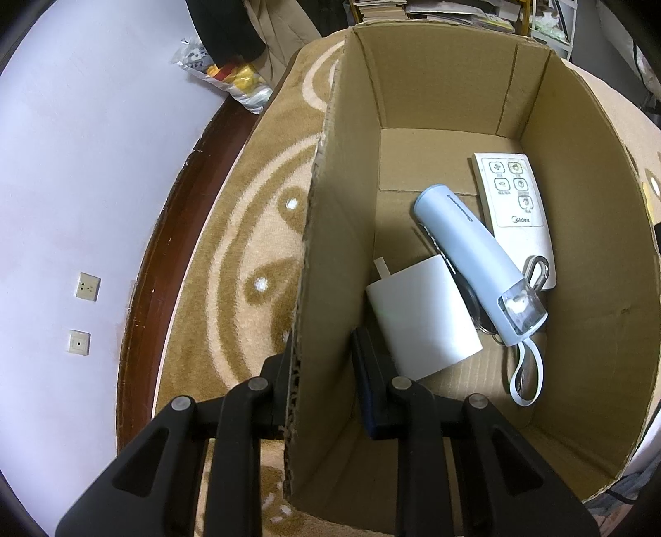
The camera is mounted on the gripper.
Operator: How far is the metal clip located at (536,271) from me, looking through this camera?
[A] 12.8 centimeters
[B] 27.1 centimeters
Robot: [A] 12.8 centimeters
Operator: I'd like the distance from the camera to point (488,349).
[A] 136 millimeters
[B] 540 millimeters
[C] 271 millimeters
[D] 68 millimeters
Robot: [A] 136 millimeters
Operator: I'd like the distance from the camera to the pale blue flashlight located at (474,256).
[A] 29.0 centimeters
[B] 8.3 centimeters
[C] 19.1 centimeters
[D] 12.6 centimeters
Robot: [D] 12.6 centimeters
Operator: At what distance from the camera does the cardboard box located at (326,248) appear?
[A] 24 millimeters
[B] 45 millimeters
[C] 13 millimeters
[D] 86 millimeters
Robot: [D] 86 millimeters
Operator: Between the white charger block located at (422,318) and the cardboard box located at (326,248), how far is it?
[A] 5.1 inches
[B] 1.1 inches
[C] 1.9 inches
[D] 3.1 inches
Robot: [D] 3.1 inches
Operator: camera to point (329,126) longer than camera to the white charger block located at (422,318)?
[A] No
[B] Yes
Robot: [A] No
